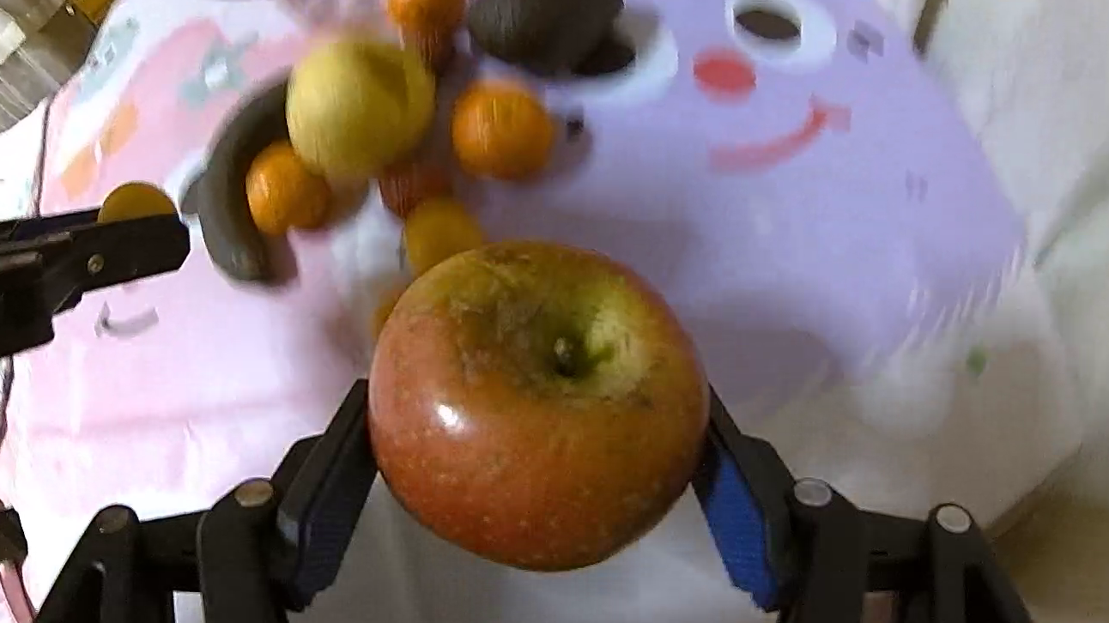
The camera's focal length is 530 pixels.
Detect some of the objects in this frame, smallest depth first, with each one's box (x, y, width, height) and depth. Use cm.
1. yellow pear: [287, 38, 148, 141], 19.5 cm
2. orange tangerine: [451, 81, 106, 100], 20.9 cm
3. dark banana: [193, 77, 95, 206], 22.5 cm

